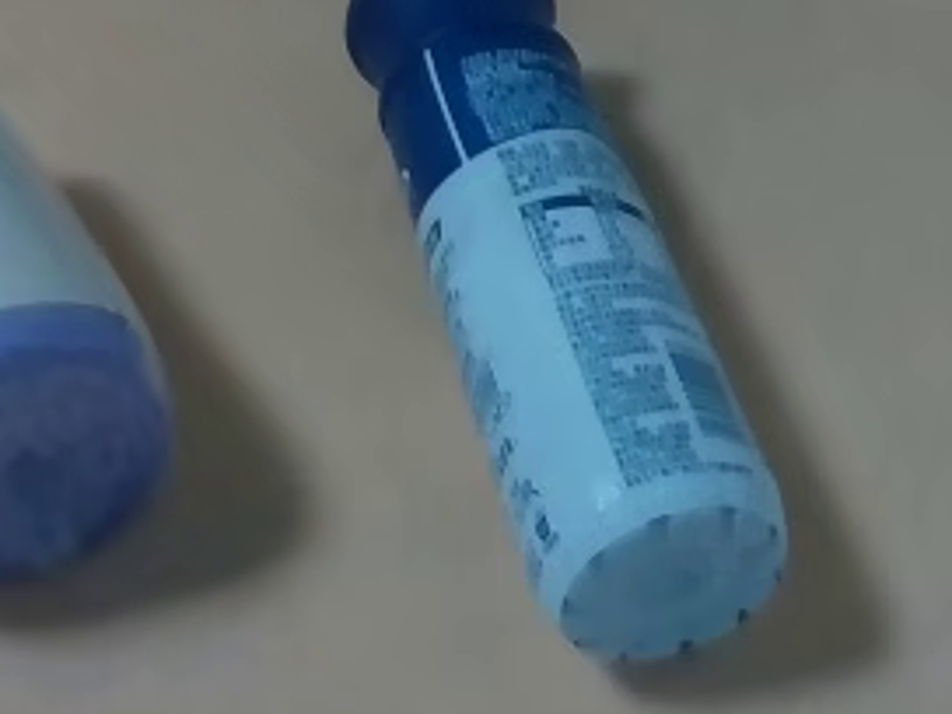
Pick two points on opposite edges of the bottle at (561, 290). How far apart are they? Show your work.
True size ≈ 4.6 cm
Opposite edges: (451, 328), (666, 255)
Size in the image = √((666 − 451)² + (328 − 255)²) = 227 px
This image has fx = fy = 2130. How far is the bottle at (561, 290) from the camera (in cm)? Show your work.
Depth = focal length × true size ÷ size in the image = 2130 × 4.6 ÷ 227 = 43.2 cm
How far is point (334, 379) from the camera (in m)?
0.48
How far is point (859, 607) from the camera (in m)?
0.44
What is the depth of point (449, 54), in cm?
46.7
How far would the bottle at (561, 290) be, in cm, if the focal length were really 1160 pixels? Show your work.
Depth = focal length × true size ÷ size in the image = 1160 × 4.6 ÷ 227 = 23.5 cm
